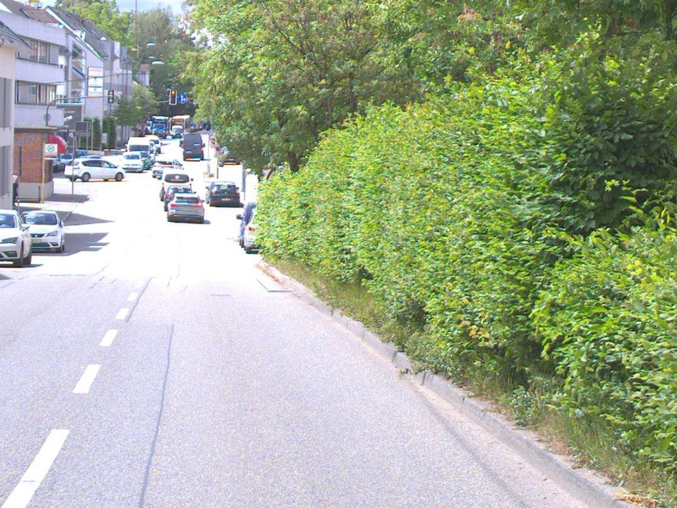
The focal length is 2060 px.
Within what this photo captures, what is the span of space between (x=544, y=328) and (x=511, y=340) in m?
0.98

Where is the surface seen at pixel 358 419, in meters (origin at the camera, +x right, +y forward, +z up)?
(0.15, 14.92, -1.18)

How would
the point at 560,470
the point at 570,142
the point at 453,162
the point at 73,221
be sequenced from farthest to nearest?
the point at 73,221 > the point at 453,162 > the point at 570,142 > the point at 560,470

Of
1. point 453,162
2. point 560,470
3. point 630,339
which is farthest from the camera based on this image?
point 453,162

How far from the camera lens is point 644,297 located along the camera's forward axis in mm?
10858

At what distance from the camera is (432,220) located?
1875 centimetres

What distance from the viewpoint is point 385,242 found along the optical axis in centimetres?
2436

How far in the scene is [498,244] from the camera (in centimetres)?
1472

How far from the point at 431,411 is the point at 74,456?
4.39m

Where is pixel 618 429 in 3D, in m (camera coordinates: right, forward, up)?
(1.54, 11.41, -0.96)

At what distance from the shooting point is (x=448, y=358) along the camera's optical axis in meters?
18.3

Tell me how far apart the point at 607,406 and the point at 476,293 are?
3.73 meters

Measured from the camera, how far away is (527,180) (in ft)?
47.6

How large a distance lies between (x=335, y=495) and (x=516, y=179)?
417 cm

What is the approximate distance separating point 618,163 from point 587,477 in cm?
275

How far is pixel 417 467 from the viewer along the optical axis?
488 inches

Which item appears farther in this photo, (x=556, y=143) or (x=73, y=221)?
(x=73, y=221)

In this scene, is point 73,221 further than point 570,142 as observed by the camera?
Yes

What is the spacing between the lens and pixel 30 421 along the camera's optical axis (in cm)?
1393

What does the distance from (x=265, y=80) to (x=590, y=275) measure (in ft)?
144

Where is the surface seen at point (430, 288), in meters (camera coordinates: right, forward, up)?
(0.88, 19.72, -0.32)

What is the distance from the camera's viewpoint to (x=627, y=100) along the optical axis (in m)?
14.1

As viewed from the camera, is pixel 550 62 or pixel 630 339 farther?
pixel 550 62
